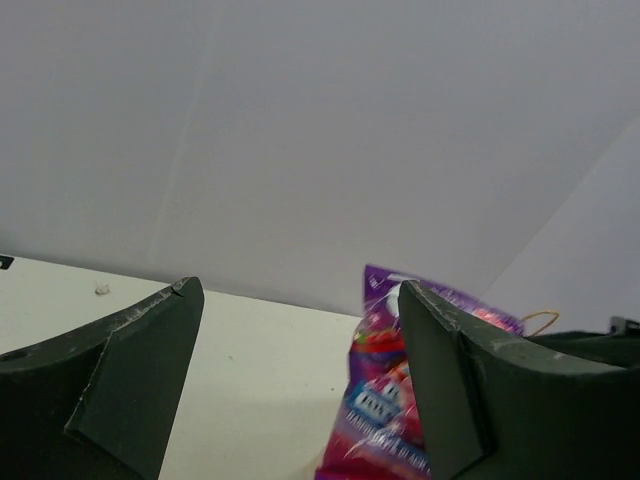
Seen from the camera, pixel (36, 282) lies at a depth of 26.6 inches.
Of pixel (376, 139) and pixel (519, 214), the camera is closer to pixel (376, 139).
From the lens, pixel (78, 377) is about 2.9 inches away.
